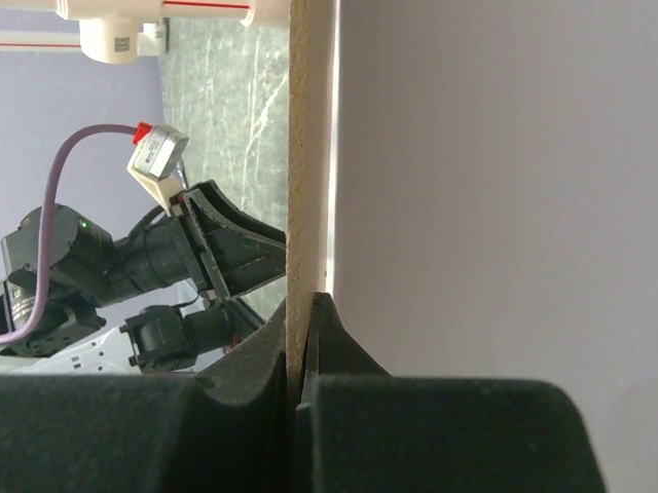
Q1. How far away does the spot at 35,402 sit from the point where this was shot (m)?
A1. 0.032 m

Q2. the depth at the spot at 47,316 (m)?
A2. 0.383 m

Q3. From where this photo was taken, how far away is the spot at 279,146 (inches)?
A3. 18.3 in

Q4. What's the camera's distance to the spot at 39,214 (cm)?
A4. 35.0 cm

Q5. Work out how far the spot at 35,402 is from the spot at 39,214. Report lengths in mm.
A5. 382 mm

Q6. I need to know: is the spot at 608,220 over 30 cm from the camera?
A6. no

